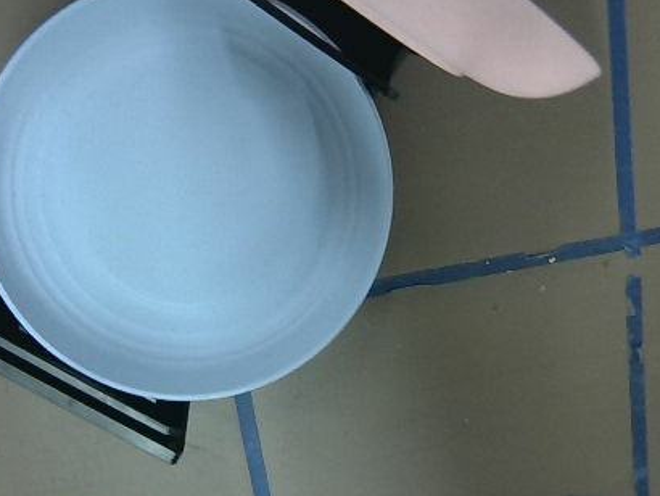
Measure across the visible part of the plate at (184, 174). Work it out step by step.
Physical span ≈ 20.2 cm
Edge pixels: (1, 72), (349, 316)
Span in pixels = sqrt((349 - 1)^2 + (316 - 72)^2) = 425 px
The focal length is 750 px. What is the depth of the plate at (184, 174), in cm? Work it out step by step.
Distance from the camera = focal length * physical span / span in pixels = 750 * 20.2 / 425 = 35.6 cm
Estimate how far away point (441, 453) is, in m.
0.465
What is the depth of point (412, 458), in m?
0.464
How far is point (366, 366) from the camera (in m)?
0.447
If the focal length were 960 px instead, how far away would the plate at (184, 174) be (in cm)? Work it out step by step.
Distance from the camera = focal length * physical span / span in pixels = 960 * 20.2 / 425 = 45.6 cm
